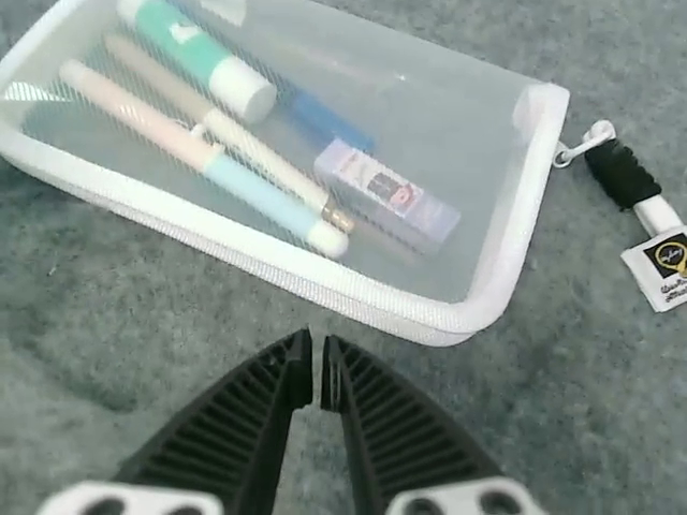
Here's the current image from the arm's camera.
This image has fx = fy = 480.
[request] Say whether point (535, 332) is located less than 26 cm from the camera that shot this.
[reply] Yes
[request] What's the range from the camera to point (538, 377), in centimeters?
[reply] 18.2 cm
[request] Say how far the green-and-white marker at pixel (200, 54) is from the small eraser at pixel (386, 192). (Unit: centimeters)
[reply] 10.8 cm
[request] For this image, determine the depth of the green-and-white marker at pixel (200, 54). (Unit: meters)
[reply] 0.222 m
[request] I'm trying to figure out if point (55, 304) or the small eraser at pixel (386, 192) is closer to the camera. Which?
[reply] Point (55, 304)
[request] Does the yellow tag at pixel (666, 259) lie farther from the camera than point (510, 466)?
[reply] Yes
